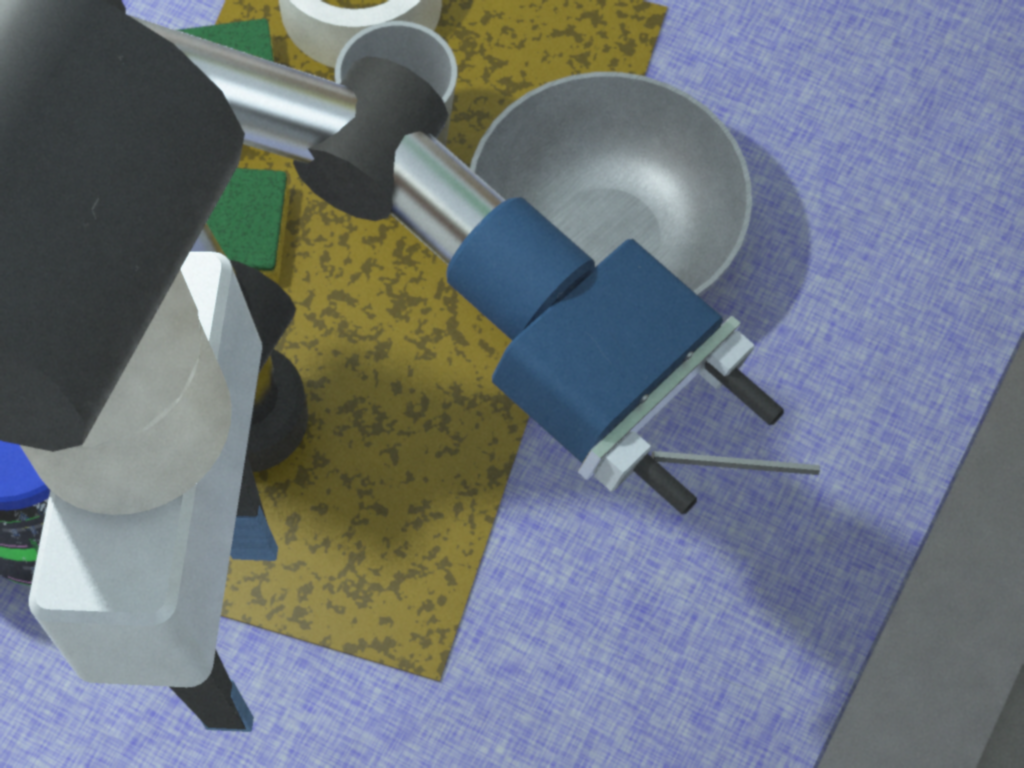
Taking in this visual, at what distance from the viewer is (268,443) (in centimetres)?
124.4

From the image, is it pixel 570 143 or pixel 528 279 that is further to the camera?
pixel 570 143

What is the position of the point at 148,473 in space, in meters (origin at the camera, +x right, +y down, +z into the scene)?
(-0.107, 0.026, 0.668)

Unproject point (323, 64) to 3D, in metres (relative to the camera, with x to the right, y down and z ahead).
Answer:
(-0.116, -0.196, 1.388)

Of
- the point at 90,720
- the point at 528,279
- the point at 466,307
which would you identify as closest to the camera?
the point at 528,279

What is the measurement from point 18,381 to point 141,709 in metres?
0.68

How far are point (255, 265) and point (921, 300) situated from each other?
1.274 feet

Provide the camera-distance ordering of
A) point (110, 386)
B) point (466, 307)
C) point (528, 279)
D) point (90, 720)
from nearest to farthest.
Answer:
point (110, 386)
point (528, 279)
point (90, 720)
point (466, 307)

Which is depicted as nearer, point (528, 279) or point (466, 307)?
point (528, 279)

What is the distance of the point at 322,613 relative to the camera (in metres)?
1.24

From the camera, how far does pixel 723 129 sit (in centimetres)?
130.5

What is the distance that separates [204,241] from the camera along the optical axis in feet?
3.63

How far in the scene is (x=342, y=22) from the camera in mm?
1344

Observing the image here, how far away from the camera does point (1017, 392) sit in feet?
7.20

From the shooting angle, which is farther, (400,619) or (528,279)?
(400,619)

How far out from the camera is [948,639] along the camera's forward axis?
208.8 cm

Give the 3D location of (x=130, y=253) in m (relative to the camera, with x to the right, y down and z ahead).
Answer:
(-0.097, -0.033, 0.573)

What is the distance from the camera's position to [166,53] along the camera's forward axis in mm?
581

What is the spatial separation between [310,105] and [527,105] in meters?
0.32

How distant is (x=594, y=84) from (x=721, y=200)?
3.98 inches

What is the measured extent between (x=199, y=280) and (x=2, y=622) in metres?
0.56

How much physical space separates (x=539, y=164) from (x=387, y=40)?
0.393 feet

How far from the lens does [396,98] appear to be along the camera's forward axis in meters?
1.03
